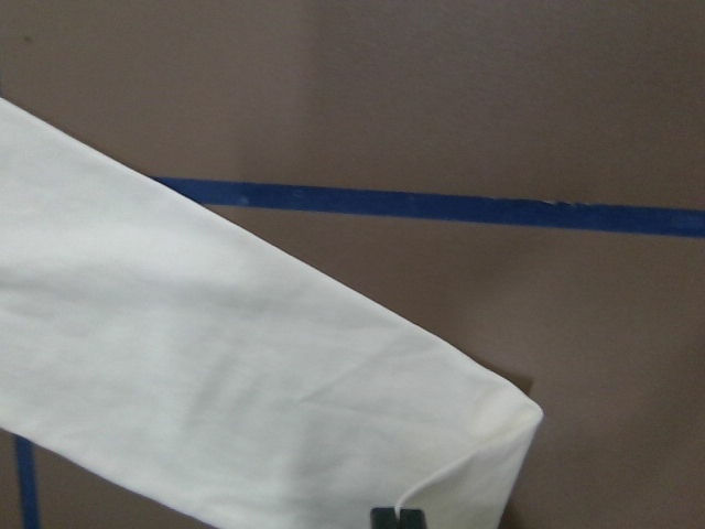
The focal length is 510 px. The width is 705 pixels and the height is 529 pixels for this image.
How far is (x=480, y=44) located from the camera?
0.597 ft

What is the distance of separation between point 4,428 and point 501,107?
10.27 inches

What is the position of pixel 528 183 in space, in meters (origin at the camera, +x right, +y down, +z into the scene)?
(0.065, -0.030, 0.189)

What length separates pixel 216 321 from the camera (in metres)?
0.21

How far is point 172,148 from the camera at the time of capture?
205mm

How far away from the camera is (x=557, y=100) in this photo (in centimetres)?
18.2

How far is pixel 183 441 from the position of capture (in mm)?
225

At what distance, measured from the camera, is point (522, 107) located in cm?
18.4

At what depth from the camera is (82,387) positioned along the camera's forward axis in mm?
228

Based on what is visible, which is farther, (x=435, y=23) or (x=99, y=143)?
(x=99, y=143)

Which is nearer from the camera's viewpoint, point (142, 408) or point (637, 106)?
point (637, 106)

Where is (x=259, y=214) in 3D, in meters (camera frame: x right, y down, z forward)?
(-0.038, -0.020, 0.207)

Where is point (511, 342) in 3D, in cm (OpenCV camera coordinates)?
(6.3, 3.2, 20.3)

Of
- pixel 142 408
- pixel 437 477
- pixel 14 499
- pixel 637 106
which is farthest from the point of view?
pixel 14 499

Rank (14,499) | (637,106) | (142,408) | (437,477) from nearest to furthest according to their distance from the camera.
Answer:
(637,106) < (437,477) < (142,408) < (14,499)

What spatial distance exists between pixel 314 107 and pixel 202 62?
0.155ft

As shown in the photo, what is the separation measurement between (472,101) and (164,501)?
217mm

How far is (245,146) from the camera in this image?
201mm

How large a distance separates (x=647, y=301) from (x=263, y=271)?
5.84 inches

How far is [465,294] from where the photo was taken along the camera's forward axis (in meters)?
0.20

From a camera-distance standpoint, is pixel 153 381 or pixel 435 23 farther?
pixel 153 381

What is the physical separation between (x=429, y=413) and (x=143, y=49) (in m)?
0.18

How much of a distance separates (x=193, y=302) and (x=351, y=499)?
108 mm
